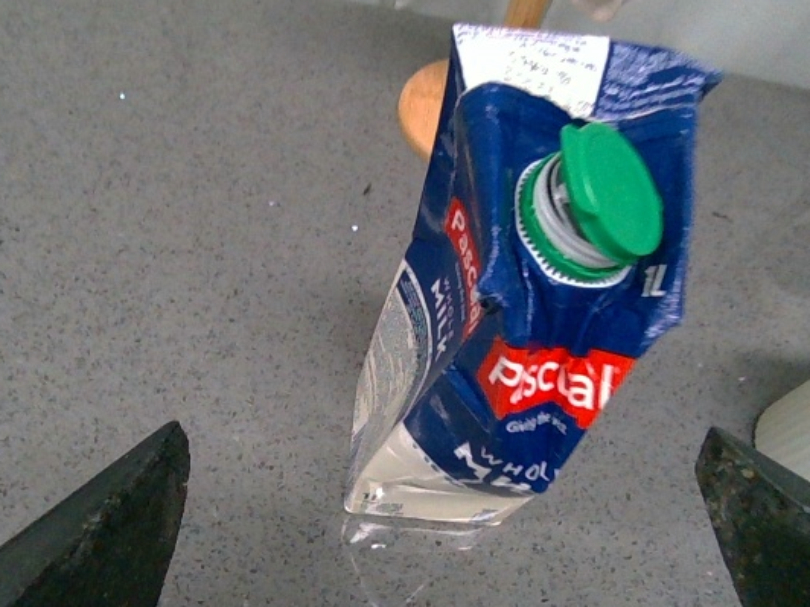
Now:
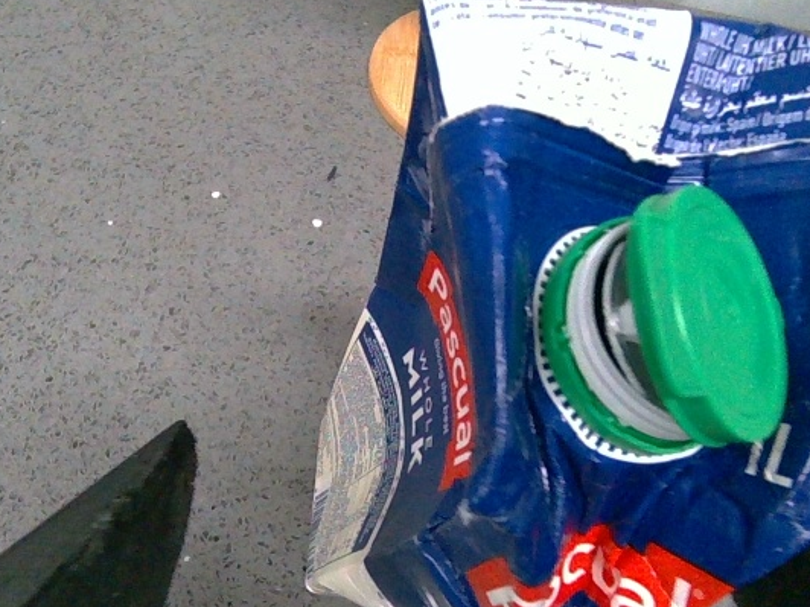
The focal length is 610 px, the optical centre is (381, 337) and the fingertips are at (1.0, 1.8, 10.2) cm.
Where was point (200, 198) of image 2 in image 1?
[259, 206]
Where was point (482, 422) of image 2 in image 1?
[483, 256]
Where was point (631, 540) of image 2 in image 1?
[578, 351]
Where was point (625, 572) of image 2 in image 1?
[575, 372]
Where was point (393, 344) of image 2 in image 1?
[424, 280]
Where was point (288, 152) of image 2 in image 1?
[331, 172]
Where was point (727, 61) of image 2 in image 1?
[631, 67]
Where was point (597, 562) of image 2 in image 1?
[560, 377]
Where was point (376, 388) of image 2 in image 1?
[409, 321]
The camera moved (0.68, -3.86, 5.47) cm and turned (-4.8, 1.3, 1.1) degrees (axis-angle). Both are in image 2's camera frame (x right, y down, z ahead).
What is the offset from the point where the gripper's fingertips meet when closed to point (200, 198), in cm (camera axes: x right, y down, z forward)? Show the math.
Same point in image 1: (259, 206)
Lens distortion: small
With the camera's turn undone = (259, 206) rotated by (4.8, -1.3, -1.1) degrees = (239, 153)
Shift in y = 153 - 198 = -45 px
Pixels from centre = 153 - 337 = -184 px
Depth = (focal length * move down - pixels from centre * move ahead) / shift = (610 * (-3.86) - (-184) * 5.47) / (-45) = (-2354.6 - (-1006.48)) / (-45) = -1348.12 / (-45) = 30.0 cm
Right of the camera = (x - centre x) * depth / focal length = (200 - 381) * 30.0 / 610 = -8.9 cm
Down from the camera = (y - centre y) * depth / focal length = (198 - 337) * 30.0 / 610 = -6.8 cm
From the fingertips = (right, down, depth) - fingertips = (-8.9, -6.8, 30.0) - (1.0, 1.8, 10.2) = (-9.9, -8.6, 19.8) cm
Would the fingertips close on that exact spot? no
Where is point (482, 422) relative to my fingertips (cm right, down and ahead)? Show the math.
Same point in image 1: (483, 256)
Lens distortion: small
With the camera's turn undone = (483, 256) rotated by (4.8, -1.3, -1.1) degrees = (468, 202)
Shift in y = 202 - 422 = -220 px
Pixels from centre = 202 - 337 = -135 px
Depth = (focal length * move down - pixels from centre * move ahead) / shift = (610 * (-3.86) - (-135) * 5.47) / (-220) = (-2354.6 - (-738.45)) / (-220) = -1616.15 / (-220) = 7.3 cm
Right of the camera = (x - centre x) * depth / focal length = (482 - 381) * 7.3 / 610 = 1.2 cm
Down from the camera = (y - centre y) * depth / focal length = (422 - 337) * 7.3 / 610 = 1.0 cm
From the fingertips = (right, down, depth) - fingertips = (1.2, 1.0, 7.3) - (1.0, 1.8, 10.2) = (0.2, -0.8, -2.9) cm
Would the fingertips close on that exact spot? no
